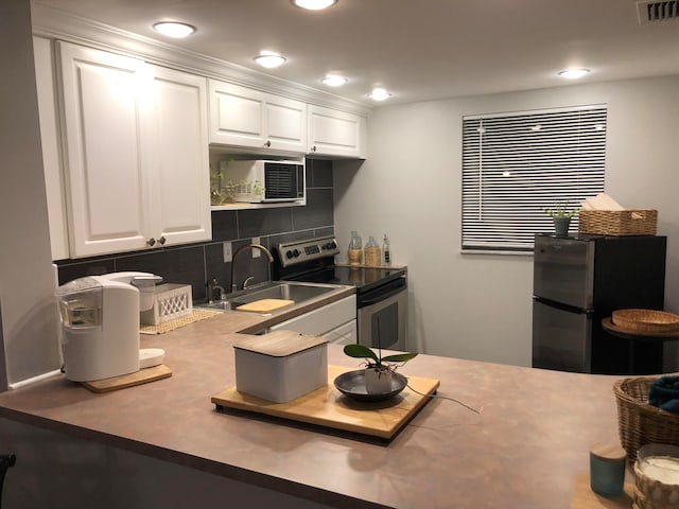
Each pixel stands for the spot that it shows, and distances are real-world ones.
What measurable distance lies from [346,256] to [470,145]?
137 centimetres

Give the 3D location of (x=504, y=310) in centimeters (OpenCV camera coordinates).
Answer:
(124, 42, 416)

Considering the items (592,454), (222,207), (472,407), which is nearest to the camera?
(592,454)

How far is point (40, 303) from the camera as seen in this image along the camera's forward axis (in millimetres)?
1908

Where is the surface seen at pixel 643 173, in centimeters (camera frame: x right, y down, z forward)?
(199, -53, 362)

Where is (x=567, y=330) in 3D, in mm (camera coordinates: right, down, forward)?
(1407, 469, 3416)

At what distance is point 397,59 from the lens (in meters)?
2.87

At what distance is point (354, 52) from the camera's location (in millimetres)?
2697

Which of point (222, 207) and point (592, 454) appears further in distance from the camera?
point (222, 207)

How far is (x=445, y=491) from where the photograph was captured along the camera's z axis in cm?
112

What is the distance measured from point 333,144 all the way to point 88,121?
207 cm

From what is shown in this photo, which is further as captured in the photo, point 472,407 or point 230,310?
point 230,310

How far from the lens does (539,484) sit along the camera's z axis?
1139 mm

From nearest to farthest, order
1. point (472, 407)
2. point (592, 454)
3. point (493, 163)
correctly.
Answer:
point (592, 454)
point (472, 407)
point (493, 163)

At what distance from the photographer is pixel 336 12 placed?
2.08 metres

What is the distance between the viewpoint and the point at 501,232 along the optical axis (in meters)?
4.13

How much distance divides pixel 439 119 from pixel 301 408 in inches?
126

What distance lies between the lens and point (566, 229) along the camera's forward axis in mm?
3525

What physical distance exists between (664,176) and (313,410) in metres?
3.17

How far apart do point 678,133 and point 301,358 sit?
315 cm

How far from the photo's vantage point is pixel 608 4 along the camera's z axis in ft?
6.79

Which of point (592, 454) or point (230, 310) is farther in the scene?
point (230, 310)

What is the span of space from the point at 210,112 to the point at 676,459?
7.98ft
